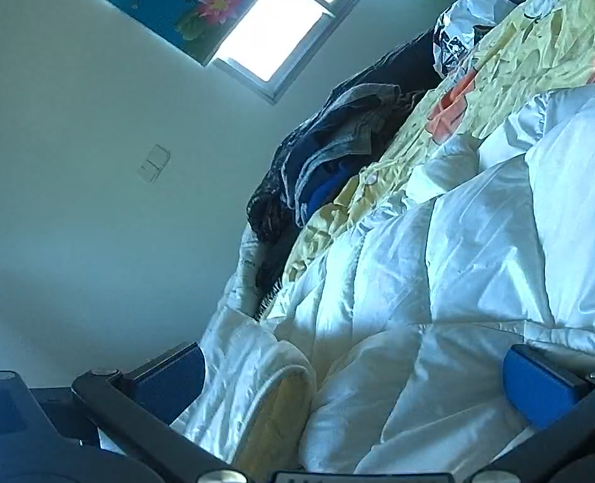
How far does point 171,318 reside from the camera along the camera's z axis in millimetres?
2264

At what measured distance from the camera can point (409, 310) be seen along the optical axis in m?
0.167

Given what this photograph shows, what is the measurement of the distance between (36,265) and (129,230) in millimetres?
585

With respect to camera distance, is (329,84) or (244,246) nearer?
(244,246)

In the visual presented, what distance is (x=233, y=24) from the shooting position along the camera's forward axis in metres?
2.110

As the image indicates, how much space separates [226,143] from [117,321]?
1045 mm

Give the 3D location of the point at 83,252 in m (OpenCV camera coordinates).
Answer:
(-1.099, 0.055, 2.214)

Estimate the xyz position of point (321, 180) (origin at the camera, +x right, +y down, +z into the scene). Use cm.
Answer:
(3.9, -10.2, 78.6)

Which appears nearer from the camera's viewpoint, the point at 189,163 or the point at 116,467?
the point at 116,467

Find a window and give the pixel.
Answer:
(298, 12)

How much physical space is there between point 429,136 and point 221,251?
1818 millimetres

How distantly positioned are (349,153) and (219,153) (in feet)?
5.105

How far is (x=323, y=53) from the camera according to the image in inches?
84.36

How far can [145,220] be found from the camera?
221.3 centimetres

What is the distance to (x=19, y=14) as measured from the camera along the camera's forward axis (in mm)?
2039

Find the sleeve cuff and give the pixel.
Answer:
[232,398]

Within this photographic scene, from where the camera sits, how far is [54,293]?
2226 mm

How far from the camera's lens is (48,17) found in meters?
2.056

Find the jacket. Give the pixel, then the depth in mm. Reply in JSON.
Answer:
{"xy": [587, 225], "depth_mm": 113}
